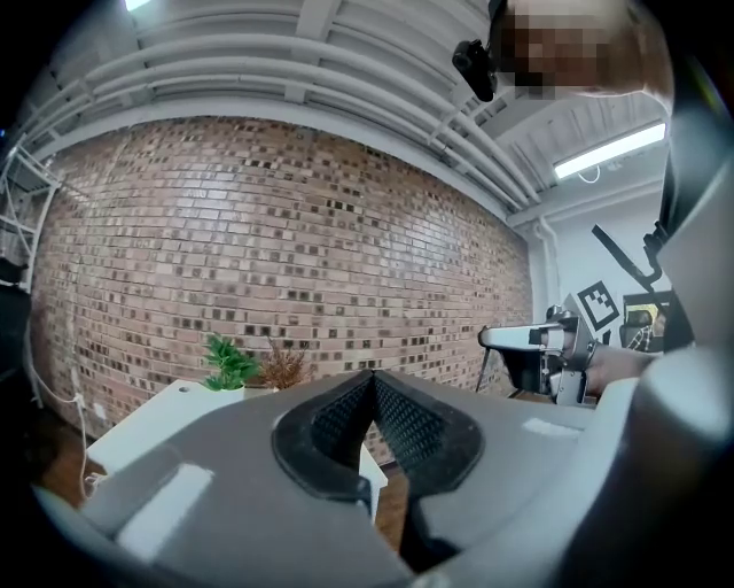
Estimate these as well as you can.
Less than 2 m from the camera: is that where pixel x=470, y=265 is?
Yes
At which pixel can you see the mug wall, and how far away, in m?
I don't see any mug wall in this image.
